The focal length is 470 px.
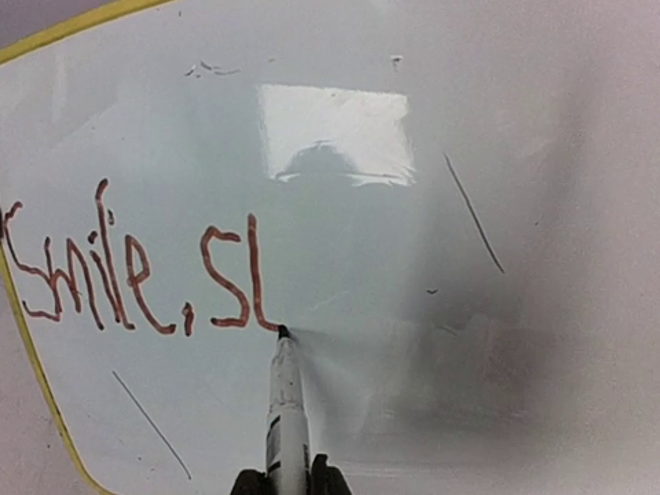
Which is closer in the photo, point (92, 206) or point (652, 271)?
point (652, 271)

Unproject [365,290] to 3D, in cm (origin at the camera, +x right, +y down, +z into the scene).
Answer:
(1.0, 1.2, 13.0)

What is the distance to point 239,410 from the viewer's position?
155 mm

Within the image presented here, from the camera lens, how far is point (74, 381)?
173 mm

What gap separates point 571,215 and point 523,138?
0.076ft

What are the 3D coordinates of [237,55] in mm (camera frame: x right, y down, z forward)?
(-24, -50, 116)

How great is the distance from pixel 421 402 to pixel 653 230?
0.083m

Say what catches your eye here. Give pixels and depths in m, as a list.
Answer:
- board (545, 195): 0.110 m
- white marker (285, 415): 0.109 m

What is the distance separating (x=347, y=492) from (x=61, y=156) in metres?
0.134

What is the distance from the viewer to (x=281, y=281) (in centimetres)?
13.5

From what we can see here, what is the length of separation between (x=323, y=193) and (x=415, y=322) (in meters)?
0.044

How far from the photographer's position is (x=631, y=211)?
10.5 cm

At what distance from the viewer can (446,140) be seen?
0.112 metres

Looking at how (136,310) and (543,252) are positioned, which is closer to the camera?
(543,252)

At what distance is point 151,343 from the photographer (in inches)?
6.10

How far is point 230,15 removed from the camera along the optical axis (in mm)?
112

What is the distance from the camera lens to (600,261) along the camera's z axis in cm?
11.1
